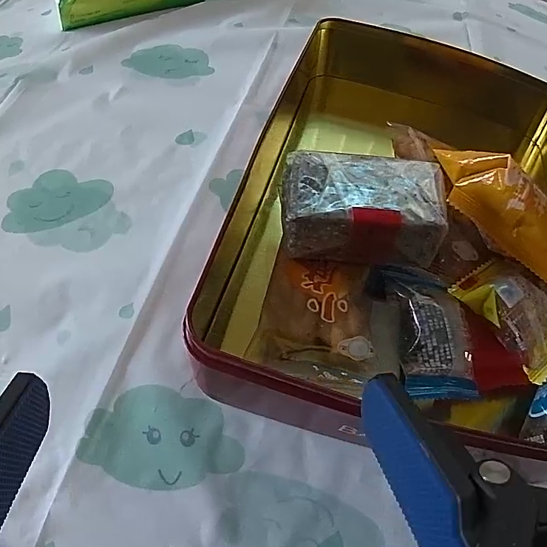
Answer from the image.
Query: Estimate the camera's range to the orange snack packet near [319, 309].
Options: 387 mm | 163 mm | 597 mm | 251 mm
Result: 163 mm
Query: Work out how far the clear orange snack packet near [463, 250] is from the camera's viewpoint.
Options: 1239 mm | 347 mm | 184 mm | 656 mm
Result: 184 mm
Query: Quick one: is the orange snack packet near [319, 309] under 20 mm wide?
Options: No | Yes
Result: No
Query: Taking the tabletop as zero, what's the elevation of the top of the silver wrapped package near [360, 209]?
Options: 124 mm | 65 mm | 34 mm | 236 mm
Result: 65 mm
